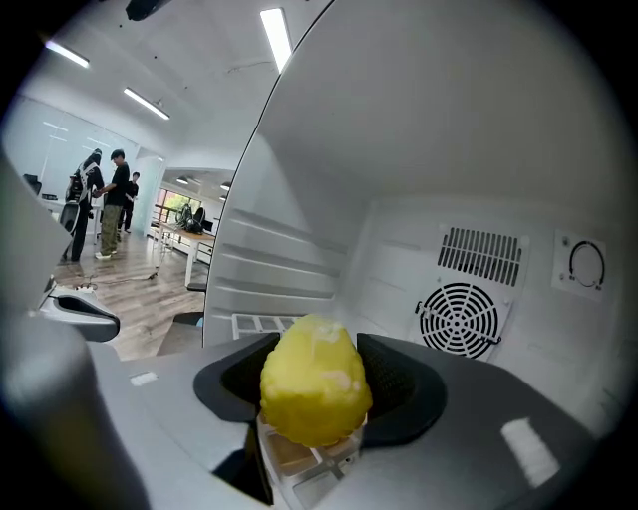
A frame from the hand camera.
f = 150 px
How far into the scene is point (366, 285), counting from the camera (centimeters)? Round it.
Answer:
Roughly 23 centimeters from the viewpoint.
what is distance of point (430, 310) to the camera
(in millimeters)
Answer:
Depth: 143 millimeters.
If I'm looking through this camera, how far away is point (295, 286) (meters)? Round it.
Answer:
The depth is 0.21 meters.
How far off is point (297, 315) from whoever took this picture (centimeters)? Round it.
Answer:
The camera is 22 centimeters from point (297, 315).
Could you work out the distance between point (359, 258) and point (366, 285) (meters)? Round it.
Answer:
Close to 0.05 meters.
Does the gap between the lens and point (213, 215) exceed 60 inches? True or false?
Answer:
True
